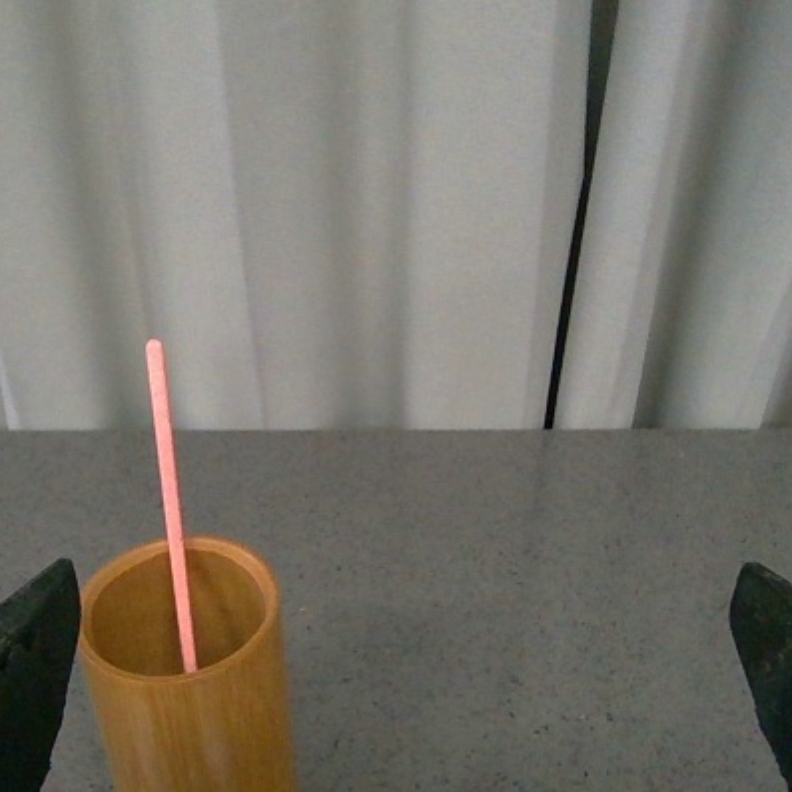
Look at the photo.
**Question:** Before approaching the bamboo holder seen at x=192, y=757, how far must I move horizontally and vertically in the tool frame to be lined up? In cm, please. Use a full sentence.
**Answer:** The in-plane displacement from the gripper axis to the bamboo holder seen at x=192, y=757 amounts to 5.6 centimetres left and 18.6 centimetres down.

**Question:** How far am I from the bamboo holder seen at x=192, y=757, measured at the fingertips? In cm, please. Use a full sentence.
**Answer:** The gap between the jaw tips and the bamboo holder seen at x=192, y=757 is about 22.3 centimetres.

